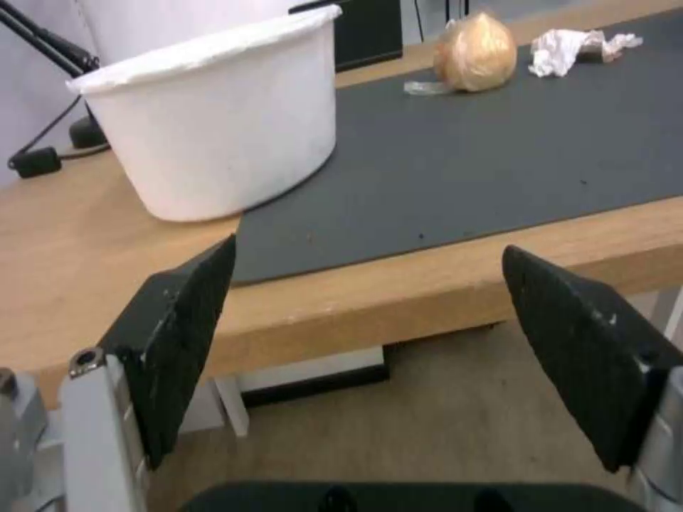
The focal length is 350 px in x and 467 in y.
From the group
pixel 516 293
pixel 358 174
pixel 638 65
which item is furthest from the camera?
pixel 638 65

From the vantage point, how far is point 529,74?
403 millimetres

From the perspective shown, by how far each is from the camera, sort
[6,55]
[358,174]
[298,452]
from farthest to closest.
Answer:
1. [298,452]
2. [6,55]
3. [358,174]

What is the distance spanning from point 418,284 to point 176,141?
179mm

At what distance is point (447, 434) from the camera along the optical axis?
96.0 cm

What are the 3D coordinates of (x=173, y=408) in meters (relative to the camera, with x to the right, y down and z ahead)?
(-0.043, 0.029, 0.087)

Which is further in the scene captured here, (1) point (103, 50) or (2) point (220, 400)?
(2) point (220, 400)

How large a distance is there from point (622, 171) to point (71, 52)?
2.494 feet

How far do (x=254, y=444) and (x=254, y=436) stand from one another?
22 millimetres

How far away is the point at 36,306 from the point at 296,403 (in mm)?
963

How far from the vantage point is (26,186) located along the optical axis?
1.550ft

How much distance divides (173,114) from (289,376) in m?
0.996

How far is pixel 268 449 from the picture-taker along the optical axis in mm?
1035

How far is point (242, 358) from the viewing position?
0.627ft

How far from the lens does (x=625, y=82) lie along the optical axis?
328mm

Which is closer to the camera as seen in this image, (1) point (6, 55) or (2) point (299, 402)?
(1) point (6, 55)

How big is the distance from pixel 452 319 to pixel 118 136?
0.249 m

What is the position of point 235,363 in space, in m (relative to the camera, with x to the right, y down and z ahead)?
(-0.060, 0.045, 0.192)

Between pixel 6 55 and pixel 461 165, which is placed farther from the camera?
pixel 6 55

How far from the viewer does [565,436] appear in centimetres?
89.5

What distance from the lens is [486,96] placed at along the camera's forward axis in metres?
0.374

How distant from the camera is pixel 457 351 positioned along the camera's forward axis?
115.7 cm

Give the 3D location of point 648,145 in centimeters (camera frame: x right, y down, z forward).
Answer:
(21.3, -5.8, 23.7)
